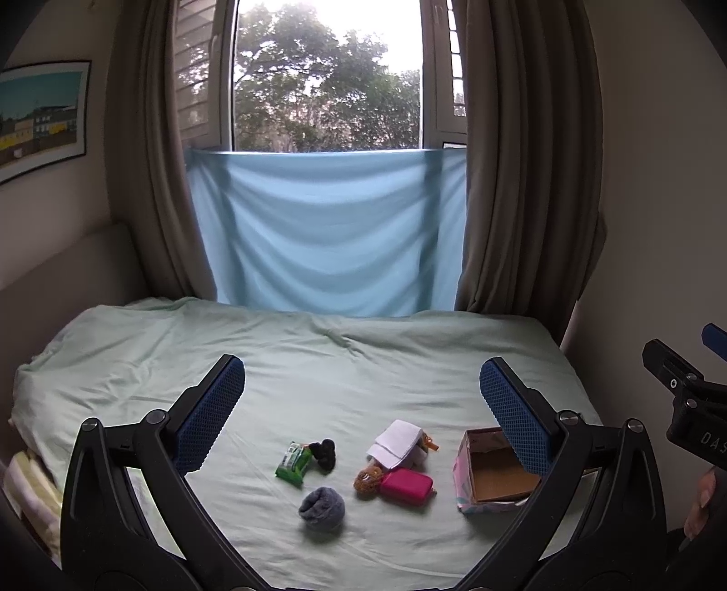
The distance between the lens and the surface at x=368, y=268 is 1.227 meters.
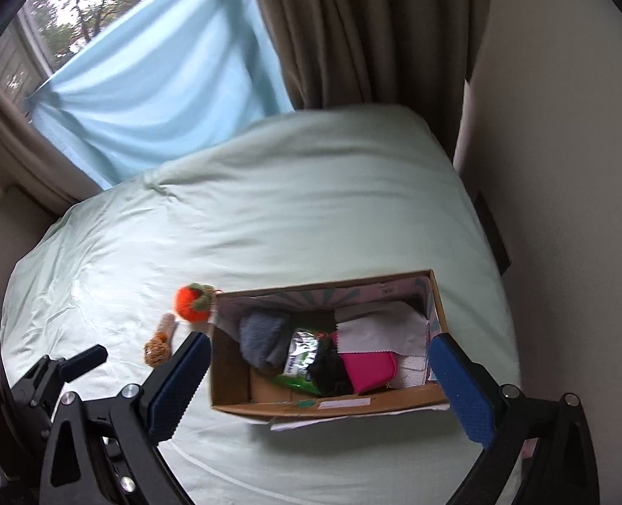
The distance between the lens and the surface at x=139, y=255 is 0.602 meters.
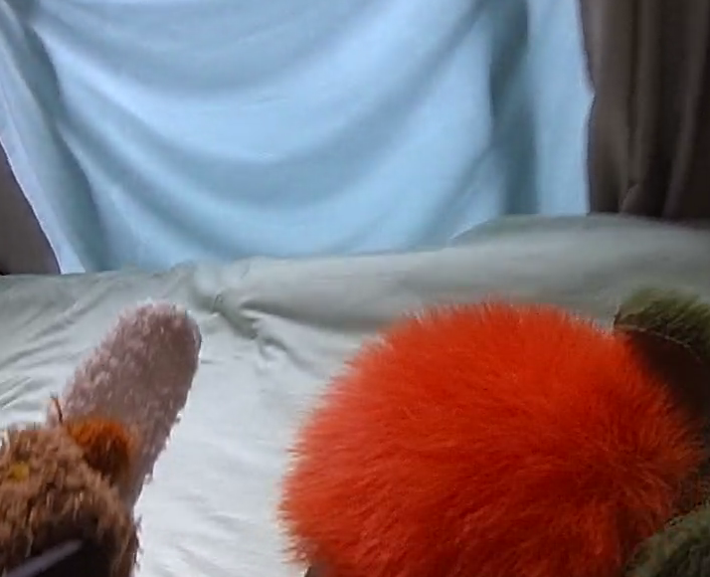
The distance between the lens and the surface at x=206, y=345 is 0.767 meters.
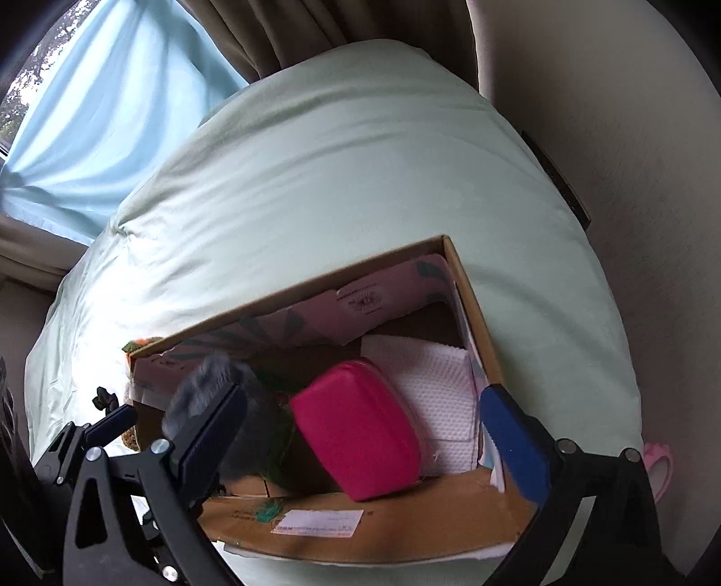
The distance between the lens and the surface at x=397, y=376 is 0.204 meters.
